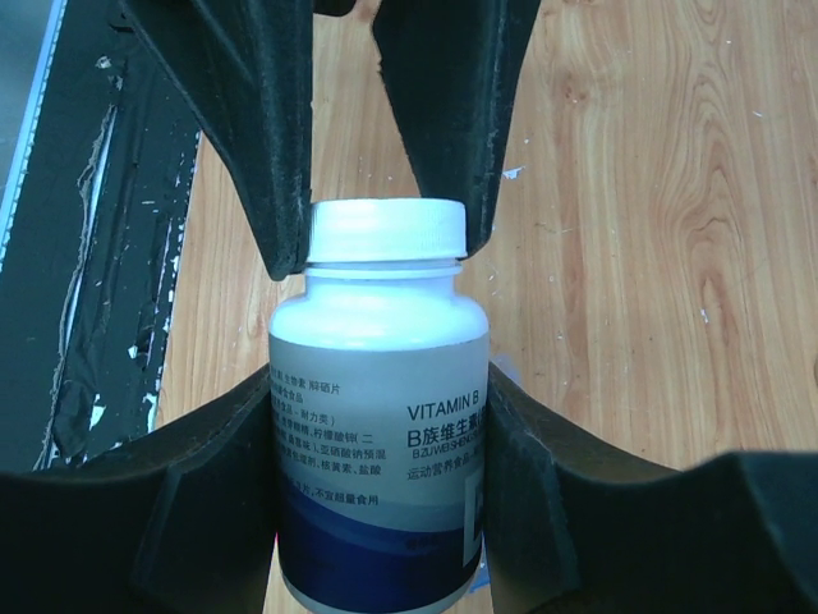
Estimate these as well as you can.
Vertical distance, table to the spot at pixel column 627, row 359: 0.0 inches
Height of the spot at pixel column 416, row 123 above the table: 8.4 inches
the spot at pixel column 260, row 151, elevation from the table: 9.1 inches
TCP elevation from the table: 6.6 inches
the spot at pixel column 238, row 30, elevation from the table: 9.5 inches
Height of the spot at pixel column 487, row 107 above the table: 9.1 inches
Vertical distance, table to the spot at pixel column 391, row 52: 8.4 inches
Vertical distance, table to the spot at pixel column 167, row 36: 9.2 inches
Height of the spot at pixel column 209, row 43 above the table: 9.2 inches
